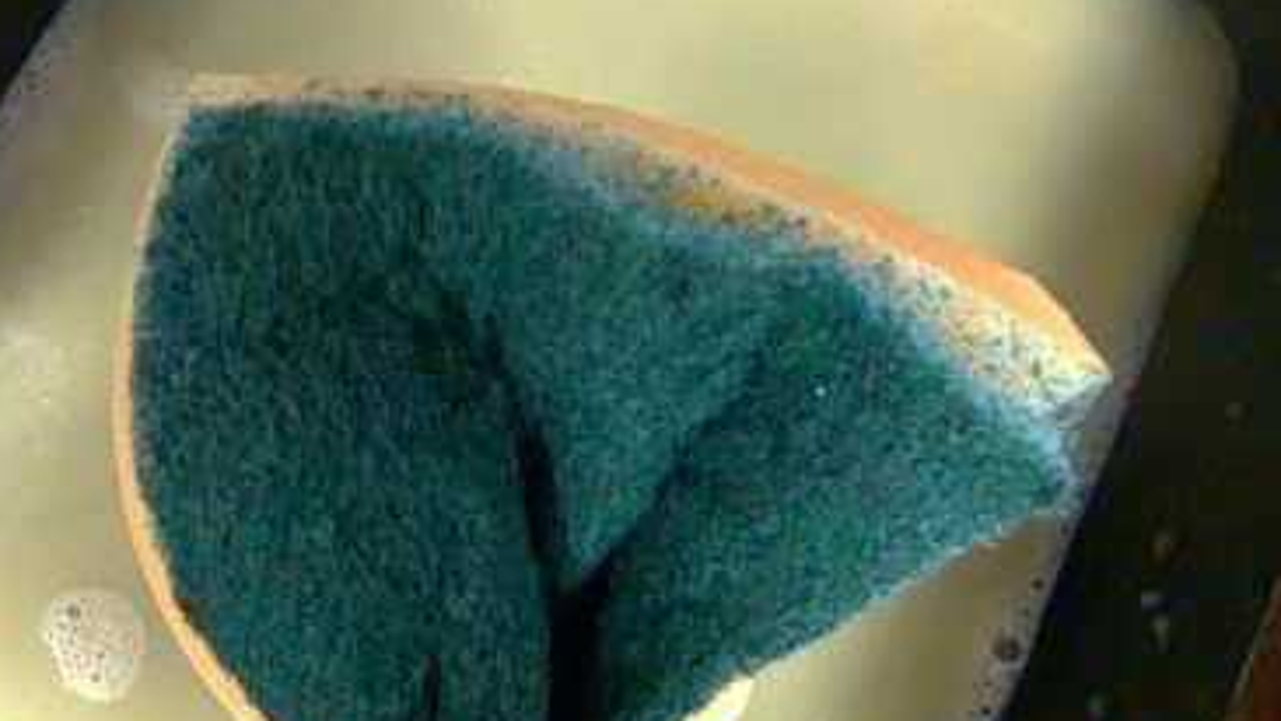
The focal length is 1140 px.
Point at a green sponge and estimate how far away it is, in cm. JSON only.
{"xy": [551, 421], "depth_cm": 8.6}
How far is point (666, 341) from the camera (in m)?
0.085
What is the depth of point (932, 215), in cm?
18.7
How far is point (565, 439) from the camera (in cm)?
8.6
